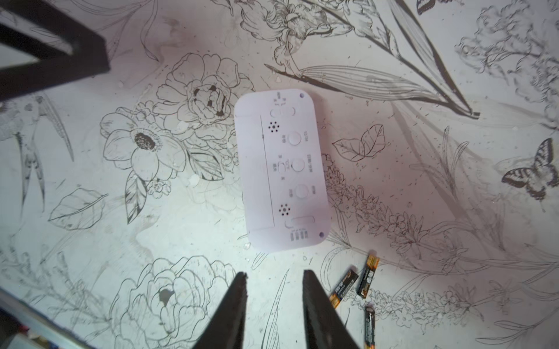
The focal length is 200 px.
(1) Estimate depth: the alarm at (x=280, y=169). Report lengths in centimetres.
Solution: 17.6
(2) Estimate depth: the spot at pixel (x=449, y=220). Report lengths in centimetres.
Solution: 23.4
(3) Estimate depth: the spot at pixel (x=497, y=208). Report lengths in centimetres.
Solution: 24.0
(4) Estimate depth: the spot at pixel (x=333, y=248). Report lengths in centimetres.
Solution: 22.1
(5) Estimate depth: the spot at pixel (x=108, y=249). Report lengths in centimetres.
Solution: 20.3
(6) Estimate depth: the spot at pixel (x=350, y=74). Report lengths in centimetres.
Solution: 23.9
